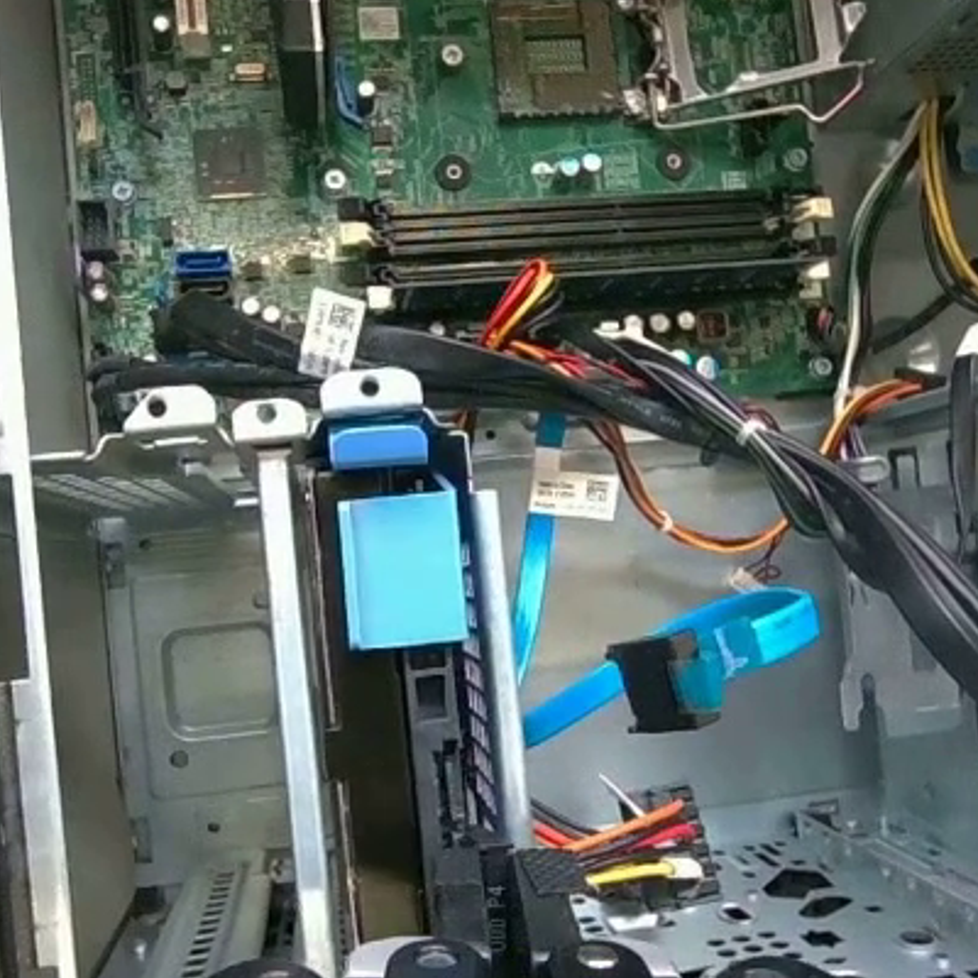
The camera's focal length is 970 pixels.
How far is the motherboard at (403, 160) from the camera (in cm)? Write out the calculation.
Real size ~ 24.2 cm
Edge pixels: (74, 160), (810, 160)
Apparent size = 810 - 74 = 736 px
Depth = focal length * real size / apparent size = 970 * 24.2 / 736 = 31.9 cm
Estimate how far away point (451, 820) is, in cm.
17.3
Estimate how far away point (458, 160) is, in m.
0.315
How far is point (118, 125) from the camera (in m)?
0.304
